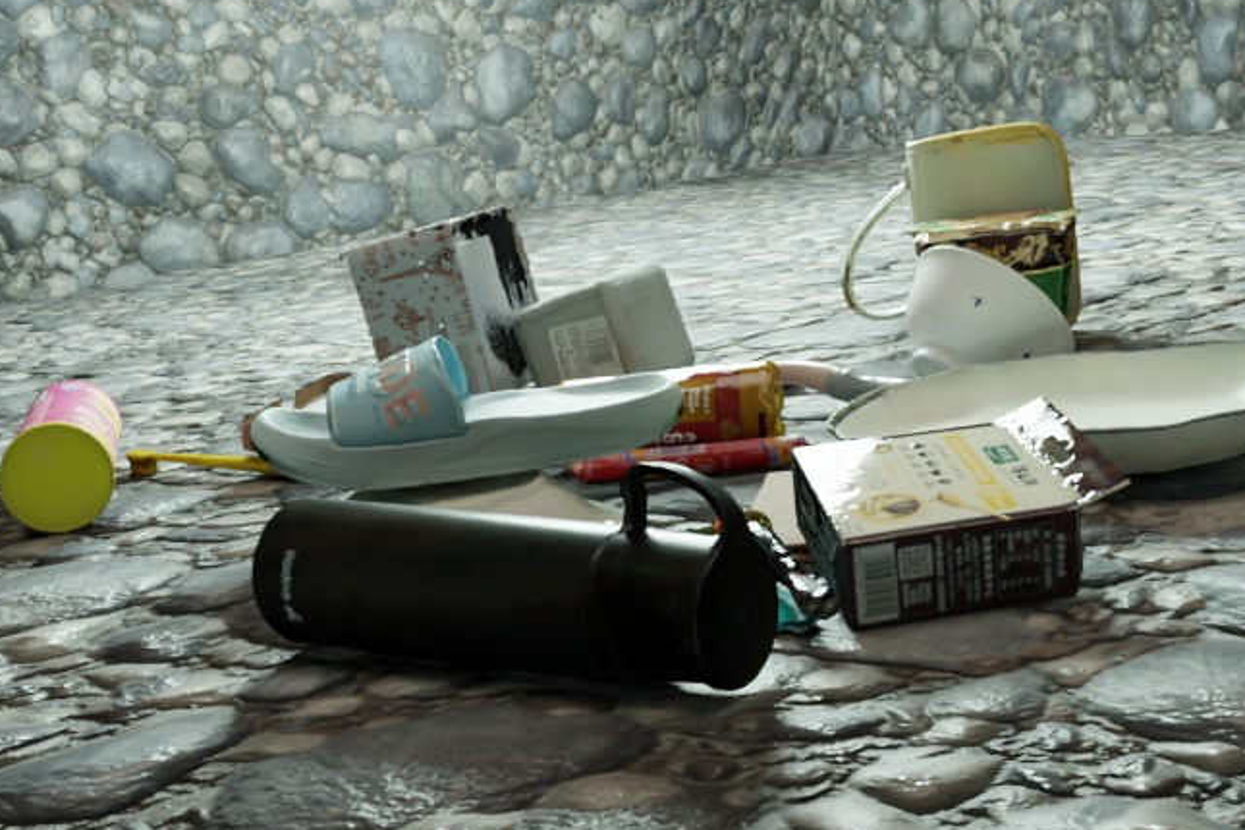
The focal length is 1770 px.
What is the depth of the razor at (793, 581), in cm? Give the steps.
Opposite edges: (761, 512), (801, 633)
True size parallel to the image plane ≈ 5.7 cm
Size in pixels = √((801 − 761)² + (633 − 512)²) = 127 px
Distance from the camera = focal length × true size / size in pixels = 1770 × 5.7 / 127 = 79.4 cm
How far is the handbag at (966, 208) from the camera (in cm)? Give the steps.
Opposite edges: (843, 260), (1080, 260)
True size parallel to the image plane ≈ 18.1 cm
Size in pixels = 1080 − 843 = 237 px
Distance from the camera = focal length × true size / size in pixels = 1770 × 18.1 / 237 = 135.2 cm
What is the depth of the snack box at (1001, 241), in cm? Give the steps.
Opposite edges: (915, 252), (1078, 252)
True size parallel to the image plane ≈ 11.6 cm
Size in pixels = 1078 − 915 = 163 px
Distance from the camera = focal length × true size / size in pixels = 1770 × 11.6 / 163 = 126.0 cm
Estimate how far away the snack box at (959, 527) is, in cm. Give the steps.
Opposite edges: (810, 549), (1126, 481)
True size parallel to the image plane ≈ 14.5 cm
Size in pixels = √((1126 − 810)² + (549 − 481)²) = 323 px
Distance from the camera = focal length × true size / size in pixels = 1770 × 14.5 / 323 = 79.5 cm
